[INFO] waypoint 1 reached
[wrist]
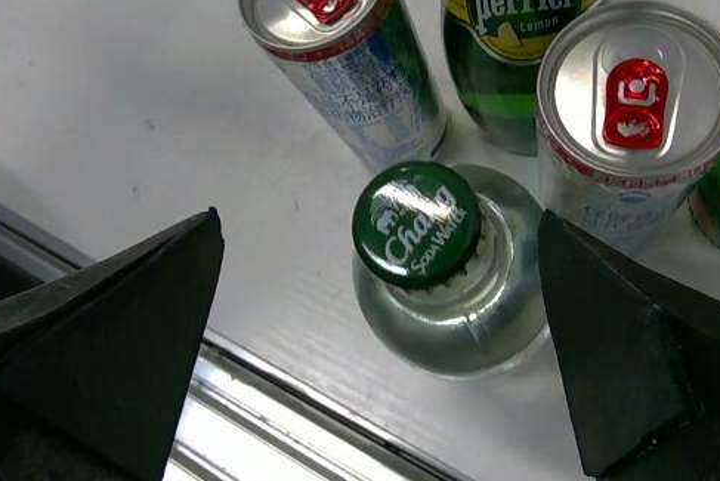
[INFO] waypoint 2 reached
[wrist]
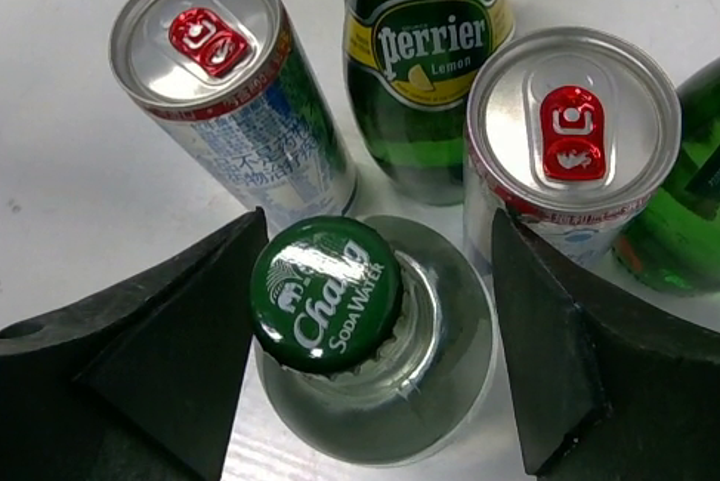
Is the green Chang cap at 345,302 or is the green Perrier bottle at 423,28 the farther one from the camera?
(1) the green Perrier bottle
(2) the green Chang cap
1
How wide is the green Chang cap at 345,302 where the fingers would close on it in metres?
0.026 m.
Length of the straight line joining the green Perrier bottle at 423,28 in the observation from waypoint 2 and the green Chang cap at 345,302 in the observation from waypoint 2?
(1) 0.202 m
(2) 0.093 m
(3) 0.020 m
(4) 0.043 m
2
